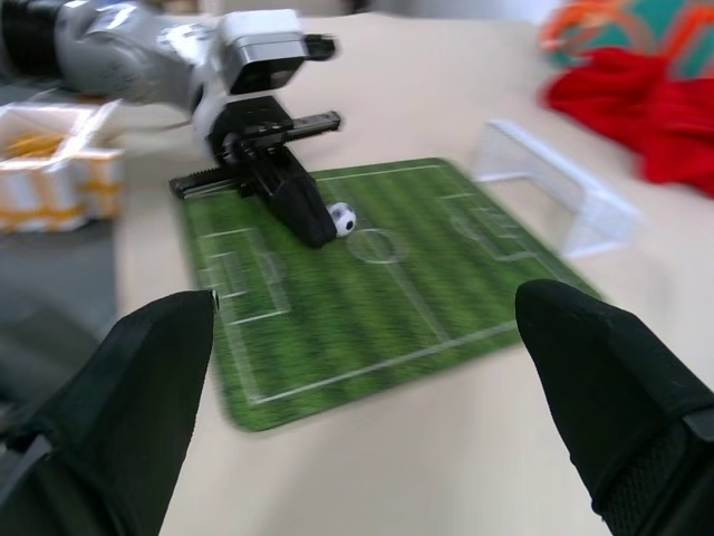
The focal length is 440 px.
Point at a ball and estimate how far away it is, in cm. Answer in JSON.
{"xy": [343, 214], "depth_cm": 28.7}
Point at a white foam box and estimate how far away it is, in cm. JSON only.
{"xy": [68, 189], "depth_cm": 25.9}
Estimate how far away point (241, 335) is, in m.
0.22
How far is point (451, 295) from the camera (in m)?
0.26
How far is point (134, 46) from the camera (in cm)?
29.5
